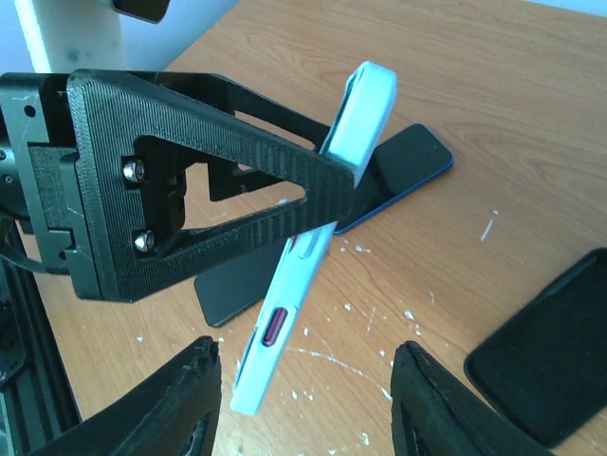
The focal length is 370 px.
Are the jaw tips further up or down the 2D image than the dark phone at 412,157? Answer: down
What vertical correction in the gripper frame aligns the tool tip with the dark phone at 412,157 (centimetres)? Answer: down 4.3
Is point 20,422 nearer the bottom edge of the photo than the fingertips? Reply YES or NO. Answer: YES
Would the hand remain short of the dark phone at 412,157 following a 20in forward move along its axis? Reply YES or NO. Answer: NO
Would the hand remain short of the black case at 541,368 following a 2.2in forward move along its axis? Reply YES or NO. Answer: YES
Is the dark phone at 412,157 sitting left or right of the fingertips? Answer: right
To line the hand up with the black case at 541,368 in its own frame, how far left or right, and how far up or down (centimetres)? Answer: right 17.2 / down 14.5
